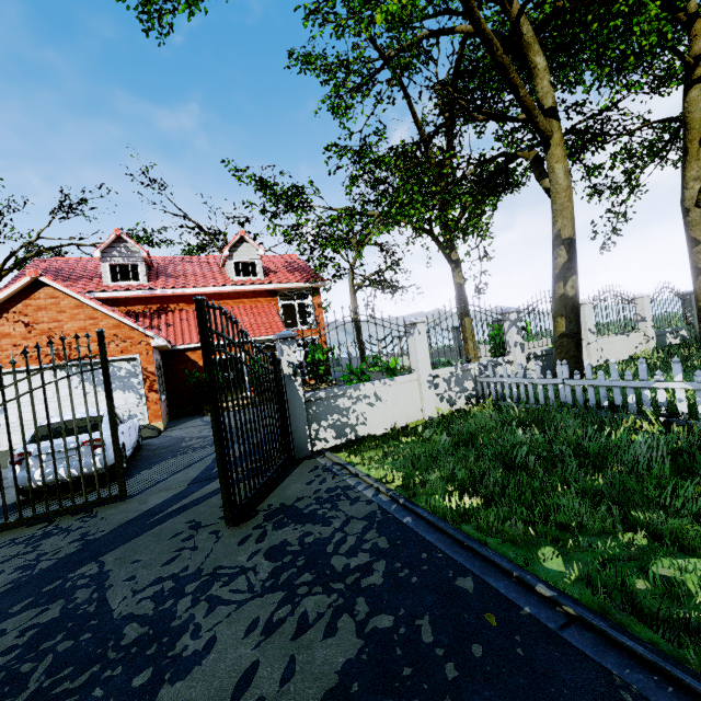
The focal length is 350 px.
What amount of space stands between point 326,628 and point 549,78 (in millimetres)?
13202

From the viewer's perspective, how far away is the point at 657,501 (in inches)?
147

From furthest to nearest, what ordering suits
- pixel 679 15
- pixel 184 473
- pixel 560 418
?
pixel 679 15
pixel 184 473
pixel 560 418

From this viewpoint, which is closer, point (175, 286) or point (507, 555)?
point (507, 555)

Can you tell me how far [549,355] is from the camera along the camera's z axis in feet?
34.8

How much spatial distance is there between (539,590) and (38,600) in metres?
4.67

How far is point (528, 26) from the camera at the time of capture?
959cm

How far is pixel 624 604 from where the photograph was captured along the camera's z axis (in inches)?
96.4

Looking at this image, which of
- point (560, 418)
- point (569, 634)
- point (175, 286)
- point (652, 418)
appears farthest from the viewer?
point (175, 286)

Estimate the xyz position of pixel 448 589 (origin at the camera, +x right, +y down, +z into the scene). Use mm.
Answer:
(810, 1976, 2895)

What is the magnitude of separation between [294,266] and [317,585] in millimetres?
22220

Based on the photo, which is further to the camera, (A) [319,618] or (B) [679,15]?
(B) [679,15]

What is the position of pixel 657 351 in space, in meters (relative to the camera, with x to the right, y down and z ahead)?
(10.09, 0.02, 11.52)

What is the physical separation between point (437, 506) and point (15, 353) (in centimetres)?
1391

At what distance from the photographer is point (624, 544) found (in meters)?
3.12

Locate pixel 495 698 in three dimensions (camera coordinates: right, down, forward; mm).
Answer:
(822, 1969, 1984)

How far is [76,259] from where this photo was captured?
20734 millimetres

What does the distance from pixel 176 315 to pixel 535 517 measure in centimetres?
1853

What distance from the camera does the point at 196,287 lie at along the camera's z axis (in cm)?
1861

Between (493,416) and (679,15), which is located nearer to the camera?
(493,416)

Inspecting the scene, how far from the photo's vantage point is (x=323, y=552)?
12.0ft

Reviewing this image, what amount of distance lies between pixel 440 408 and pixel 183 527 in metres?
6.22

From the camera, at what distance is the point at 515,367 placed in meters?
9.95
